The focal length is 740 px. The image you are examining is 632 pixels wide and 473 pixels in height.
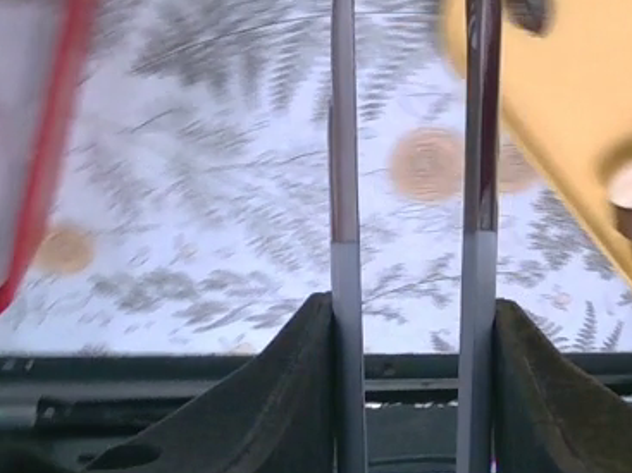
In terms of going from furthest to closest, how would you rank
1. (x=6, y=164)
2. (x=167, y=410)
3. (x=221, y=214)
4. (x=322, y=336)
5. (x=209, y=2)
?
1. (x=167, y=410)
2. (x=221, y=214)
3. (x=6, y=164)
4. (x=209, y=2)
5. (x=322, y=336)

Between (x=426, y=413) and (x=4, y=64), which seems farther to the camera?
(x=426, y=413)

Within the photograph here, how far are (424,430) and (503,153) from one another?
0.18 meters

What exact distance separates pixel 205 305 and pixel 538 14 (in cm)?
21.1

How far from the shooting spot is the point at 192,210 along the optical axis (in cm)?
35.5

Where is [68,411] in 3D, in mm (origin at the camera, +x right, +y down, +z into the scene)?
(-127, 91, 411)

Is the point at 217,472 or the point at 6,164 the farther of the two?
the point at 6,164

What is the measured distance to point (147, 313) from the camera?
38.2cm

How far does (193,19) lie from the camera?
1.017ft

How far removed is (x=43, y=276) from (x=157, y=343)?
0.06 meters

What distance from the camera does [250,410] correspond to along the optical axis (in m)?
0.09

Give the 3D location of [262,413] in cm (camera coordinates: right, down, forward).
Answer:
(-0.6, 2.1, 8.9)

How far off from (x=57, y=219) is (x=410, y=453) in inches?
9.39

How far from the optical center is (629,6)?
0.31 meters

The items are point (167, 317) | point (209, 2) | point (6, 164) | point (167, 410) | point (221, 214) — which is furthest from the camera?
point (167, 410)

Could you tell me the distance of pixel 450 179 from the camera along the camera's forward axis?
354 mm

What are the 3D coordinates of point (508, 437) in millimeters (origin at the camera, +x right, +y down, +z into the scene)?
(28, 30, 106)

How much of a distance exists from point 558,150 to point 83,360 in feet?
0.85

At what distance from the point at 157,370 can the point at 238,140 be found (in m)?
0.14

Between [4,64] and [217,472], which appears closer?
[217,472]

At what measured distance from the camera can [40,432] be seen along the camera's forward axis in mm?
413

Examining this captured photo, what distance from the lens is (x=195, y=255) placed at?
1.203ft

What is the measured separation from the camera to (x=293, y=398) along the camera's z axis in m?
0.10
